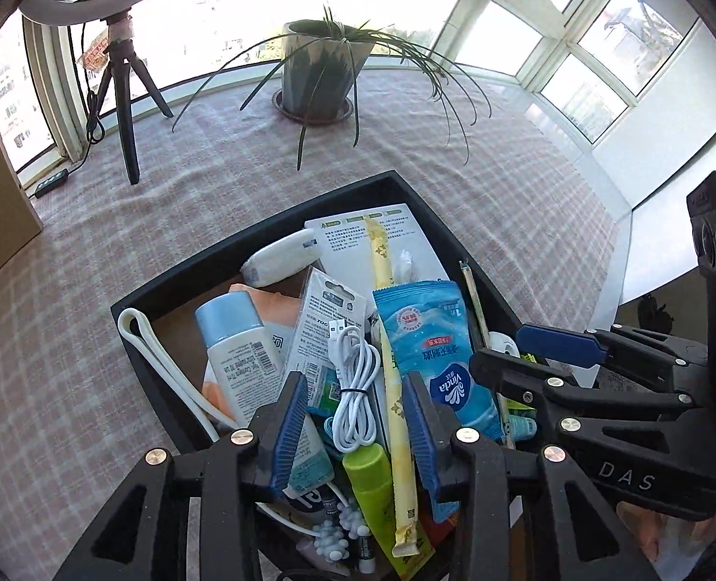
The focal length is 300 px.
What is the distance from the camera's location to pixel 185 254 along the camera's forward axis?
0.256m

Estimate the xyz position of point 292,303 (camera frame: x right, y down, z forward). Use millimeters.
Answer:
(-48, 9, 217)

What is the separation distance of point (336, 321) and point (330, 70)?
1.062 ft

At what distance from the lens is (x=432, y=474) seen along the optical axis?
6.8 cm

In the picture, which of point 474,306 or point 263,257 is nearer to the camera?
point 263,257

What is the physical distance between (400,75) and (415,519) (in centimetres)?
77.5

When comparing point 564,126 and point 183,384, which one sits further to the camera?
point 564,126

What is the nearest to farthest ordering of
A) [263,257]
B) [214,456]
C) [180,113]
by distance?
[214,456] → [263,257] → [180,113]

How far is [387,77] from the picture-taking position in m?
0.536

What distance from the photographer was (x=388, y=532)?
147 millimetres

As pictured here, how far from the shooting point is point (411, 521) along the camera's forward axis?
0.135m

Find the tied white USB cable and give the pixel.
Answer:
(355, 360)

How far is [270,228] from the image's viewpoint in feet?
0.800

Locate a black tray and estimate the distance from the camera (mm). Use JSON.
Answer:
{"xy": [147, 375], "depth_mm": 164}

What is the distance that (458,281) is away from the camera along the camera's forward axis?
0.924 ft

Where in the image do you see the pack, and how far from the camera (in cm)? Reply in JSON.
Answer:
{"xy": [428, 351], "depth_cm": 17.6}

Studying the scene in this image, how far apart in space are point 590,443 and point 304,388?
0.103 metres

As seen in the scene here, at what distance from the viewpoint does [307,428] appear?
0.166 meters

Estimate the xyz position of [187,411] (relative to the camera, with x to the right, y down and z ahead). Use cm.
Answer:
(-11.8, 8.3, 17.0)

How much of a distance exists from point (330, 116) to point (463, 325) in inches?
14.37

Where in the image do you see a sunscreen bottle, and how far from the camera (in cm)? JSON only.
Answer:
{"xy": [234, 346], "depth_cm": 16.6}
